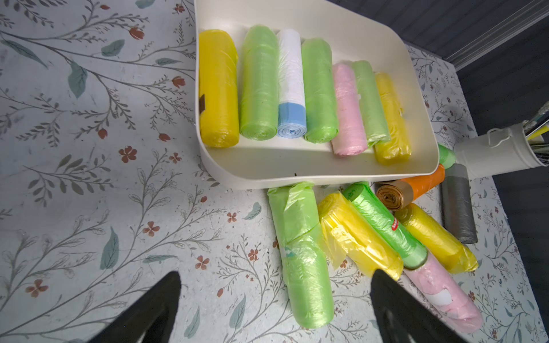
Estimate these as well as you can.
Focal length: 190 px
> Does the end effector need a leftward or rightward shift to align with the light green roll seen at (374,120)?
It's right for the light green roll seen at (374,120).
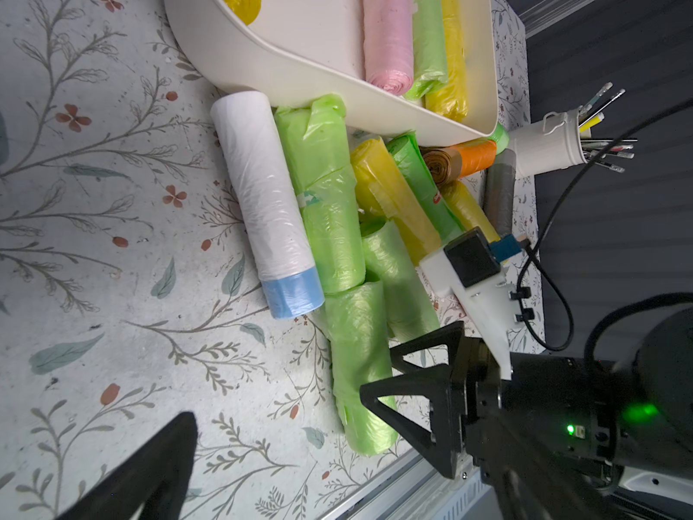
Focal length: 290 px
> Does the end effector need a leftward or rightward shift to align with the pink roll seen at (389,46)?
It's right for the pink roll seen at (389,46).
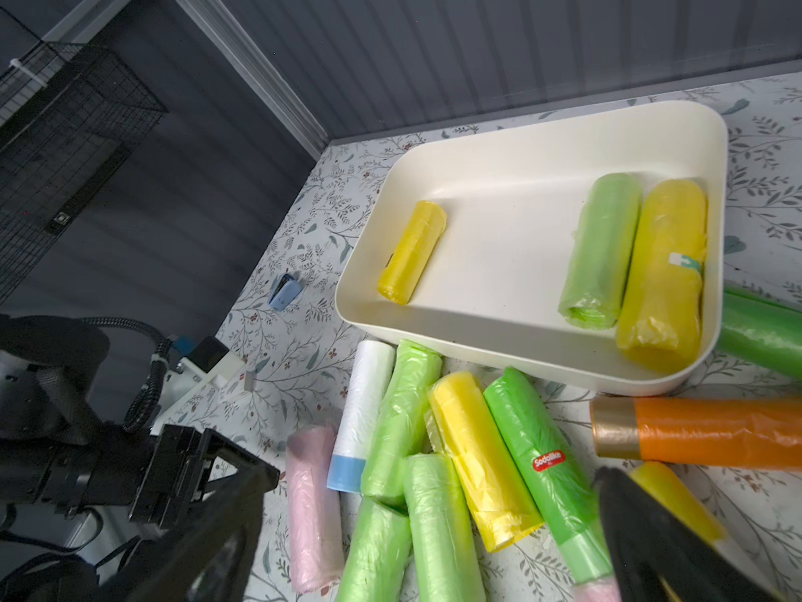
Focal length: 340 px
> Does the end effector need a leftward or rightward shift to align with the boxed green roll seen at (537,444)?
It's right for the boxed green roll seen at (537,444).
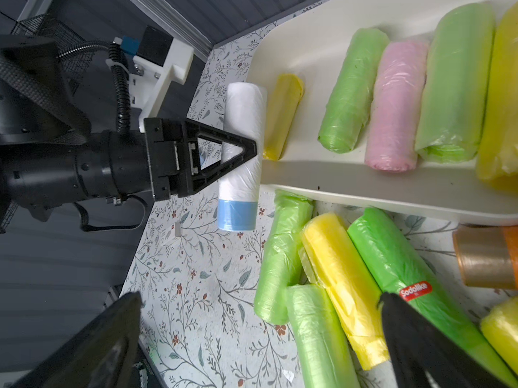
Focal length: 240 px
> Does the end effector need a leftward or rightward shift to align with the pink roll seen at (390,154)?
It's right for the pink roll seen at (390,154).
